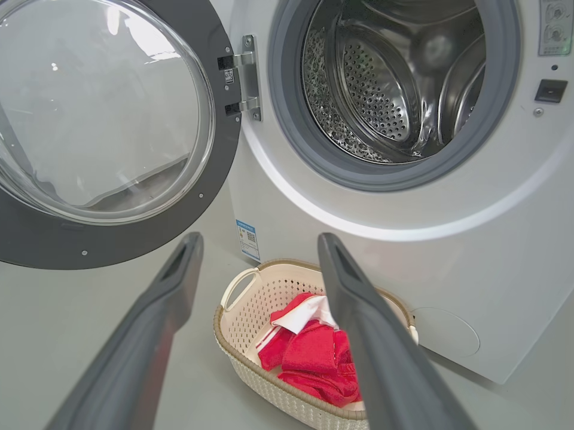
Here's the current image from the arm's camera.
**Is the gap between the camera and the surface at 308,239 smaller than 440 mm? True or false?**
false

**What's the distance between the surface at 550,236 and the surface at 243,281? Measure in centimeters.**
~56.1 cm

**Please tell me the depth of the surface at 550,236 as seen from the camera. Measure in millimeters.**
~360 mm

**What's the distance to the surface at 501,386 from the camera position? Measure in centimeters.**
~51.5 cm

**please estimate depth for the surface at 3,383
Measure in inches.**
~18.9 in

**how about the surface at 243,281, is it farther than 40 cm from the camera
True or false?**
true

